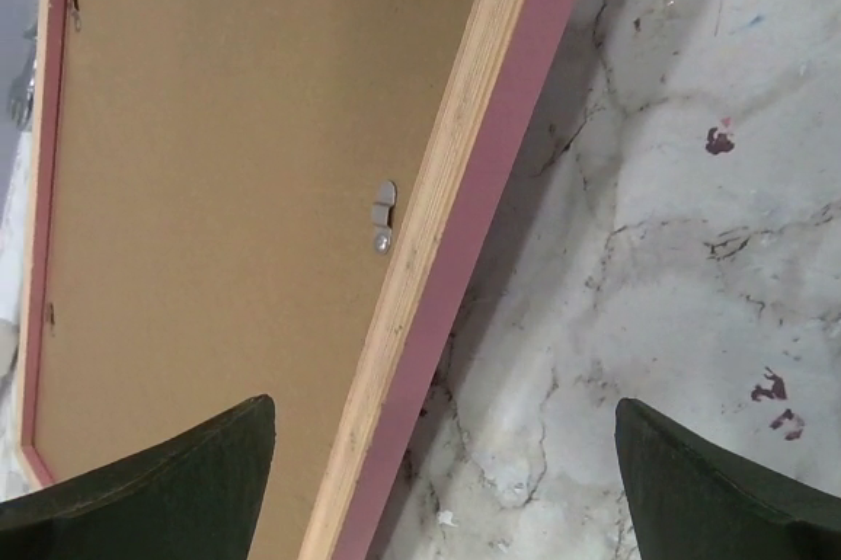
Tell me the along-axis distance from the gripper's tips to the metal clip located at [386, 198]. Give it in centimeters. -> Around 6.8 centimeters to go.
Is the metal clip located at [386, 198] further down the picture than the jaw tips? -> Nope.
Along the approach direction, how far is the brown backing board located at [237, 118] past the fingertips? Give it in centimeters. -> Roughly 13.6 centimeters ahead of the tips.
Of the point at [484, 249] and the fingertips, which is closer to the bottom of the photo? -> The fingertips are closer to the bottom edge than the point at [484, 249].
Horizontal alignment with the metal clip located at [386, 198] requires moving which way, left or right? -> Going by the photo, left.
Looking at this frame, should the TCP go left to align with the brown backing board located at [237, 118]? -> Yep.
